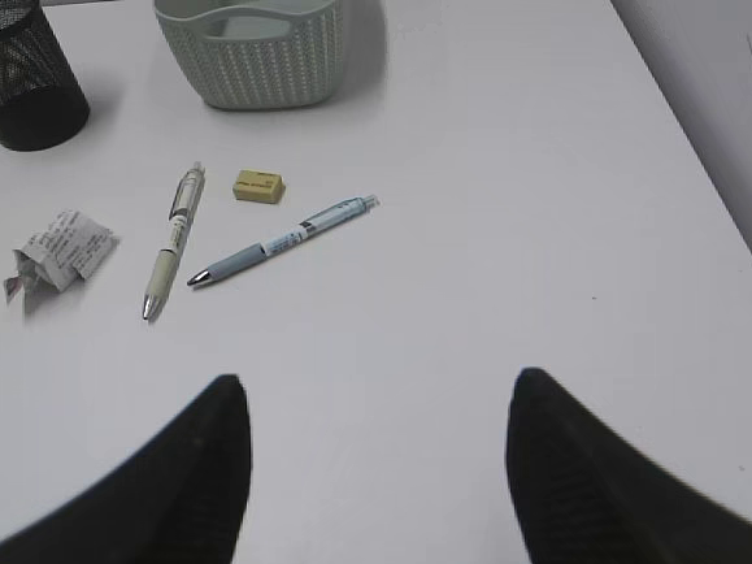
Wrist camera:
Input: If the pale blue pen at (x=351, y=208) tows the white pen at (x=183, y=208) behind it, which way is the pair heading in the image, left or right?
Output: right
Input: If you flipped this picture across its horizontal axis, on which side of the pale blue pen at (x=351, y=208) would the white pen at (x=183, y=208) be: left or right?
Output: left
